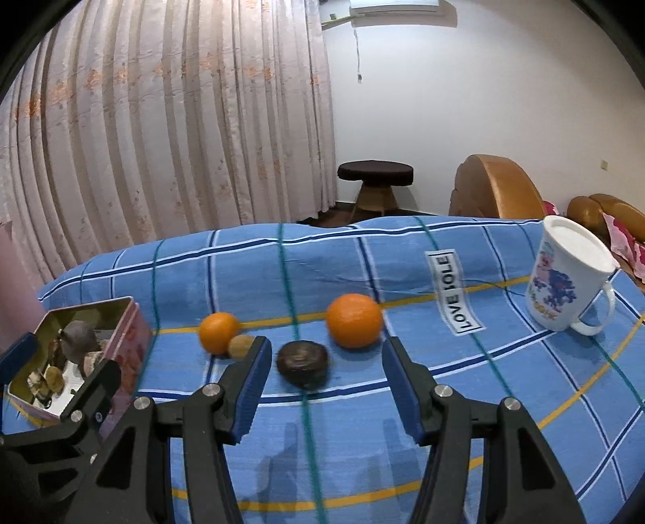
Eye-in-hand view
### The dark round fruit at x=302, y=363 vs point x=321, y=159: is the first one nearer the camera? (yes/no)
Yes.

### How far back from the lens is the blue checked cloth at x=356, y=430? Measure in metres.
Approximately 0.139 m.

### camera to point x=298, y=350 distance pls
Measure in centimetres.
Looks like 17.2 cm.

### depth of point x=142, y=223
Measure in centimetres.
It's 84.2 cm away.

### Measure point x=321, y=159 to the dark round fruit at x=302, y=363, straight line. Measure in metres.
2.166 m or so.

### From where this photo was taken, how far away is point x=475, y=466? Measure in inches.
The depth is 3.9 in.

